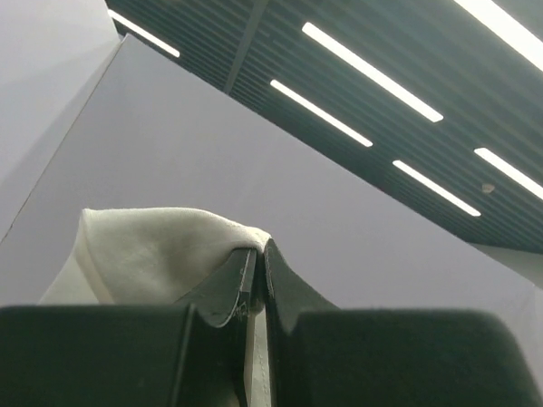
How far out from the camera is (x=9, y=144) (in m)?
0.58

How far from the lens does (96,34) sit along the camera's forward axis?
0.68 m

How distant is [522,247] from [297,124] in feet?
9.02

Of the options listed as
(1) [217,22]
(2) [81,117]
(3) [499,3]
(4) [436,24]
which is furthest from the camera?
(1) [217,22]

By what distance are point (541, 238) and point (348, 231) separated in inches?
148.38

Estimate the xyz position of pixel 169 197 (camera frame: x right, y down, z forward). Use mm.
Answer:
(-204, -13, 710)

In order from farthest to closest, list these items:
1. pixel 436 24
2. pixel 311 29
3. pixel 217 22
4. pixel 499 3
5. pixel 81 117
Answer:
pixel 217 22 > pixel 311 29 > pixel 436 24 > pixel 499 3 > pixel 81 117

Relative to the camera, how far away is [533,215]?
3.35 meters

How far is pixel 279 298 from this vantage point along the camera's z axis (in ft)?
0.27

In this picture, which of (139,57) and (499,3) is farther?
(499,3)

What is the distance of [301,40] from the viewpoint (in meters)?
2.94

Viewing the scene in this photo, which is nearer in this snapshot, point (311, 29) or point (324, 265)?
point (324, 265)

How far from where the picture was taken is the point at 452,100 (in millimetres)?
2719

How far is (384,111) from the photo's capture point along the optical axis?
3179 millimetres

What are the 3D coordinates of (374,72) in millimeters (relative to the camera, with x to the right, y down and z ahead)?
(823, -1041, 2841)

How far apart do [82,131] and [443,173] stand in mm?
3465

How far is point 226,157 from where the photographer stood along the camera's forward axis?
730 mm

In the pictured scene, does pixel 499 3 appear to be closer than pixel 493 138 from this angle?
Yes

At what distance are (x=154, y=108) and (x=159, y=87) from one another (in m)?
0.04

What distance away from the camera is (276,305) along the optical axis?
0.08 meters

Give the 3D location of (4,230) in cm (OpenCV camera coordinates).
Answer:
(-51.5, 5.3, 66.5)

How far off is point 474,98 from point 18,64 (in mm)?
2858

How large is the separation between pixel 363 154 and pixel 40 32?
3.62 metres
